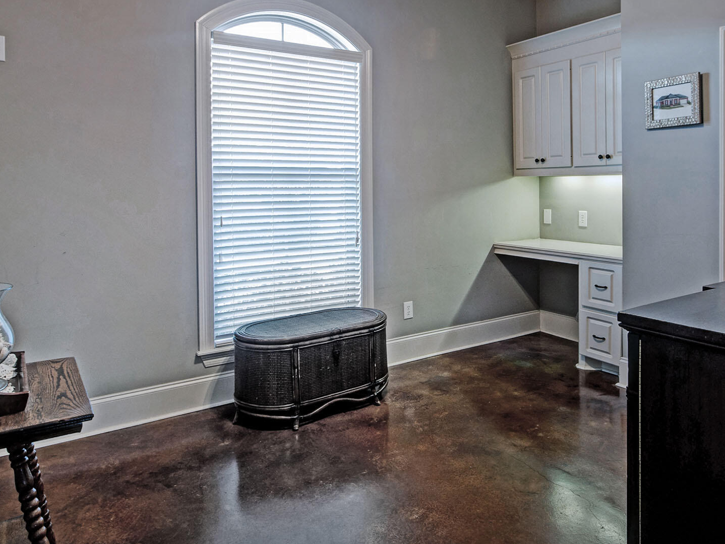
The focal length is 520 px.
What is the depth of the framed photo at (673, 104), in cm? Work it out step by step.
Endpoints: (644, 100), (701, 100)
Actual size ≈ 32.0 cm
Size in the image = 701 - 644 = 57 px
Distance from the camera = focal length * actual size / size in the image = 520 * 32.0 / 57 = 291.9 cm
